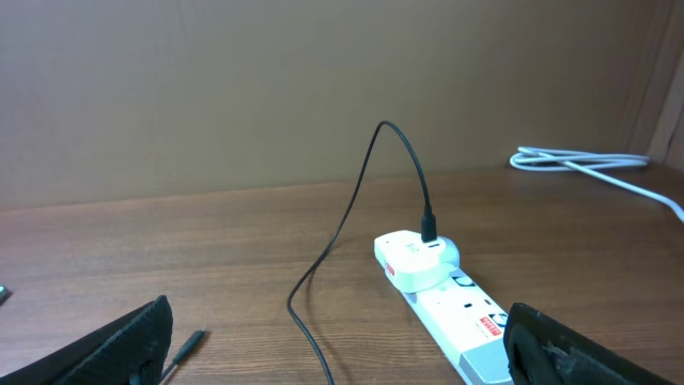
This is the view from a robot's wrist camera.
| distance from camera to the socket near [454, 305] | 304 millimeters |
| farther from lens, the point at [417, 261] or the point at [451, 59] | the point at [451, 59] |
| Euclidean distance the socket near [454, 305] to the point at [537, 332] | 240 millimeters |
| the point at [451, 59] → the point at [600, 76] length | 250 millimeters |
